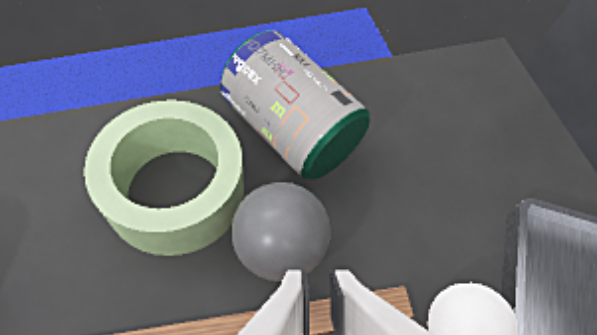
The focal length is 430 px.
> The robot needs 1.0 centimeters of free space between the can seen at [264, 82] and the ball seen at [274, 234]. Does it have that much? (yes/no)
yes
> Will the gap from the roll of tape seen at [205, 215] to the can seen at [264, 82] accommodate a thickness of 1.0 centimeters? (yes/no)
yes
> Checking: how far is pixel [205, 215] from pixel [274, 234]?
5.4 centimeters
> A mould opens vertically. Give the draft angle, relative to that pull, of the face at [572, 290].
90°
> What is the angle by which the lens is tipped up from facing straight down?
31°
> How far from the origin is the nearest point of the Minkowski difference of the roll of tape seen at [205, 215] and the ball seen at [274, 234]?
0.7 centimeters
